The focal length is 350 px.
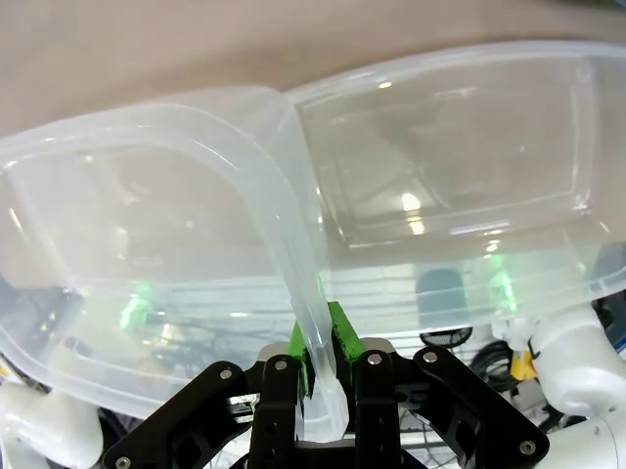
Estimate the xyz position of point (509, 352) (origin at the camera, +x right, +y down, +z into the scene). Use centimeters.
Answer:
(38.8, 21.9, 60.7)

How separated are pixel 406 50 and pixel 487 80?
7.2 centimetres

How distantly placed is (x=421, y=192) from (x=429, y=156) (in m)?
0.037

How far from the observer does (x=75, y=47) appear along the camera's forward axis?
26.6 cm

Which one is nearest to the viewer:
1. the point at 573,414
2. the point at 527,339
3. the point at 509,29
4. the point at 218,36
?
the point at 509,29

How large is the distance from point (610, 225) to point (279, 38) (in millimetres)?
392

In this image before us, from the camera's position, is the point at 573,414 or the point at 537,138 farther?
the point at 573,414

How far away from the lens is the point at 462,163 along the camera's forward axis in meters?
0.294

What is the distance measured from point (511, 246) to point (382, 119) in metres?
0.192

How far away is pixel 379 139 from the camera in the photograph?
0.964ft

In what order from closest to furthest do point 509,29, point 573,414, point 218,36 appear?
point 509,29
point 218,36
point 573,414

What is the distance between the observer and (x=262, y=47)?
25.9 centimetres

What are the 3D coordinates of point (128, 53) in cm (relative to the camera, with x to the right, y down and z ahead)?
(-17.4, -17.8, 26.9)

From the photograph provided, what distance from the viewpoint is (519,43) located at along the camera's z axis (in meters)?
0.222

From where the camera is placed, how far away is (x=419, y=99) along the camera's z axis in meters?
0.267

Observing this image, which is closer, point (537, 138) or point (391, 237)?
point (537, 138)

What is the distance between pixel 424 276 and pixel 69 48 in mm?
457

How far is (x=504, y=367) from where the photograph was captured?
0.624m

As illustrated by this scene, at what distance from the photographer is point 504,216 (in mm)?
317

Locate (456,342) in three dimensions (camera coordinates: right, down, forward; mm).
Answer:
(223, 157, 509)

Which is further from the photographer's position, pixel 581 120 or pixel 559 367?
pixel 559 367

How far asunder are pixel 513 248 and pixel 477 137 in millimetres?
134

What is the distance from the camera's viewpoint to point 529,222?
1.037ft
